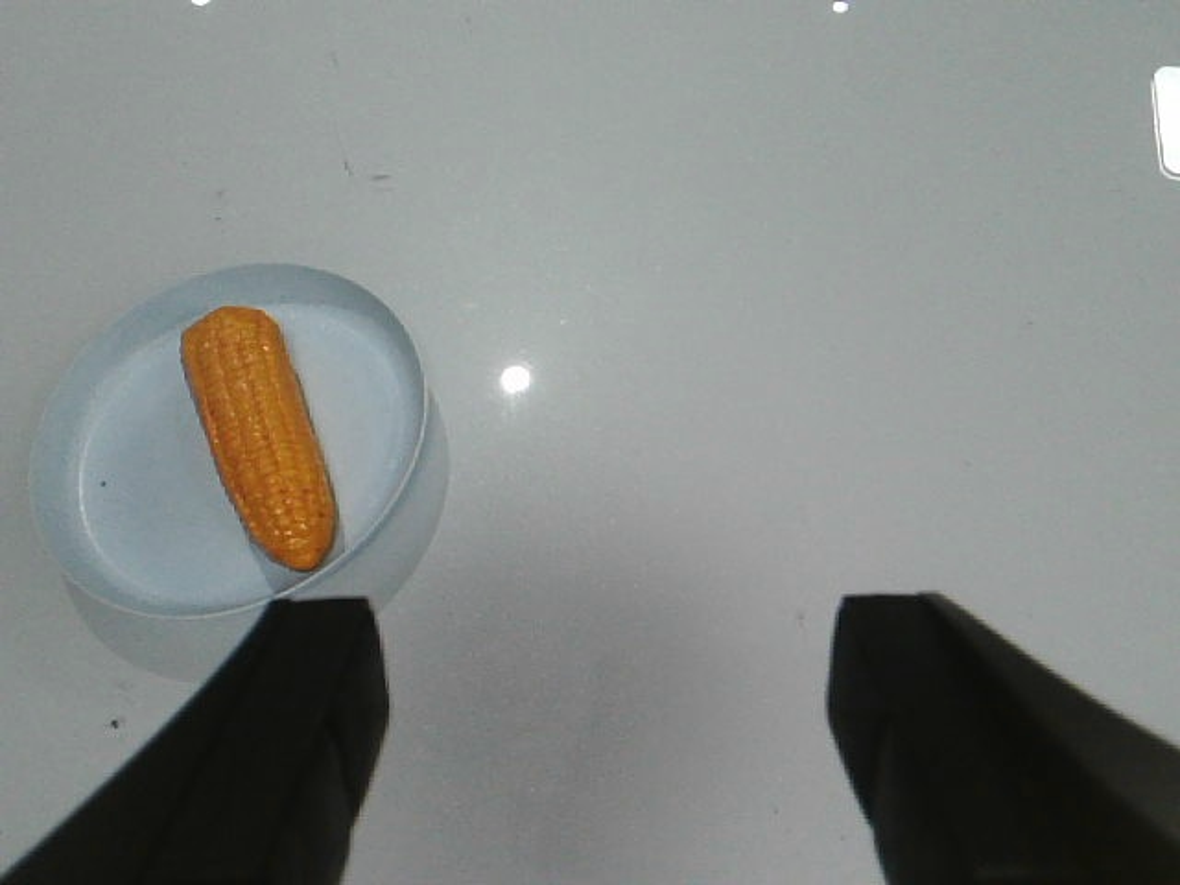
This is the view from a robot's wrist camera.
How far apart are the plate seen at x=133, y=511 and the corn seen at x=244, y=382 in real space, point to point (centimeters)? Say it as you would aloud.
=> eight centimetres
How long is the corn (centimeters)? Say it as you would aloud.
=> thirteen centimetres
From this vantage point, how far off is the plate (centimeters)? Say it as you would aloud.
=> forty-two centimetres
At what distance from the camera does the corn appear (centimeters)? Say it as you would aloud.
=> forty-one centimetres
